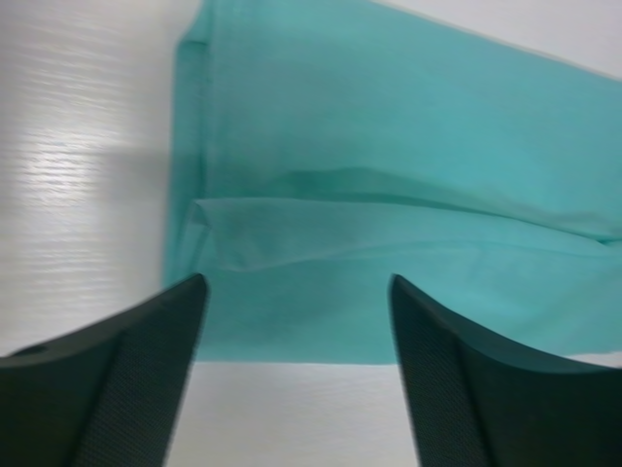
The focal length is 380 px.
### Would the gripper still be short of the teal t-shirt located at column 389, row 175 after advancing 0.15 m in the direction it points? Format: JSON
{"estimate": false}

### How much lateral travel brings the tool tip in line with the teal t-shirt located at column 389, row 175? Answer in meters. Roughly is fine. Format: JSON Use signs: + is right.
{"right_m": 0.05}

